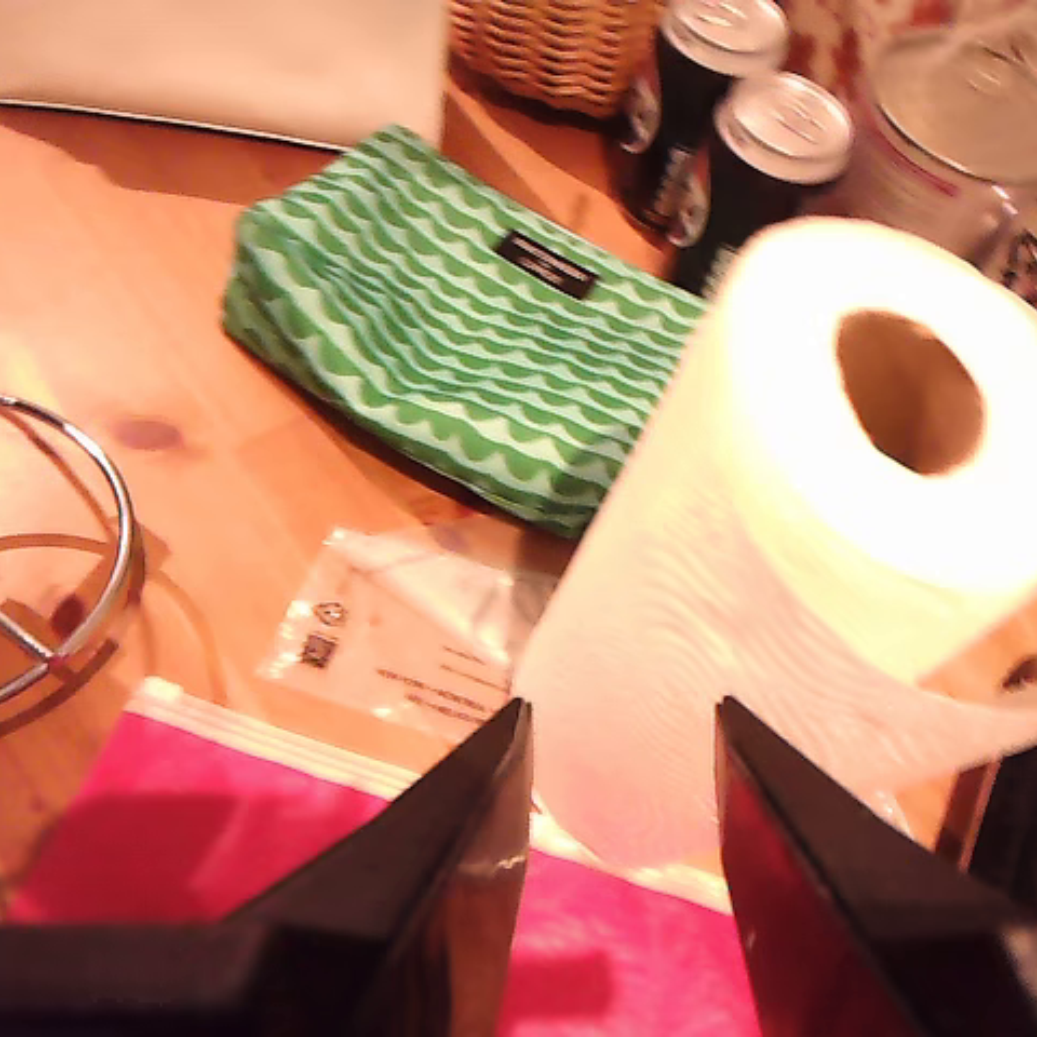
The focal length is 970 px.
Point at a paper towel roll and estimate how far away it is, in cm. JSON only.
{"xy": [860, 474], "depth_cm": 20.1}
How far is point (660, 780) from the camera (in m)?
0.28
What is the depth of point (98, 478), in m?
0.39
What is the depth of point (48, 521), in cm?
38.1
